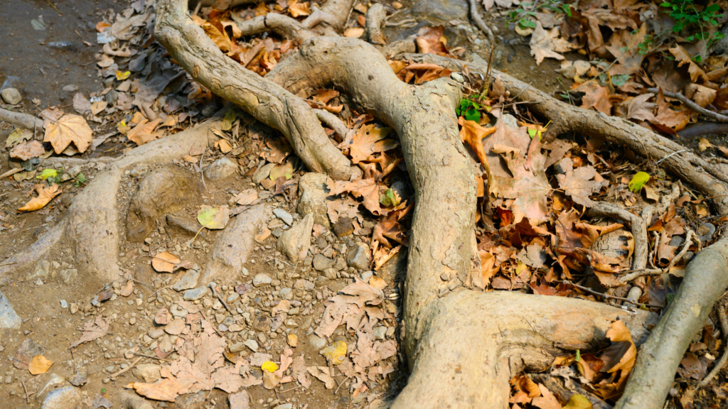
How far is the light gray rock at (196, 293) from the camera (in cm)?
279.3
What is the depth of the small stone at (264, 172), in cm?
338.1
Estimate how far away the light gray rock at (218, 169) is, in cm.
339.1
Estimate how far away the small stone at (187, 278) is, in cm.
285.7
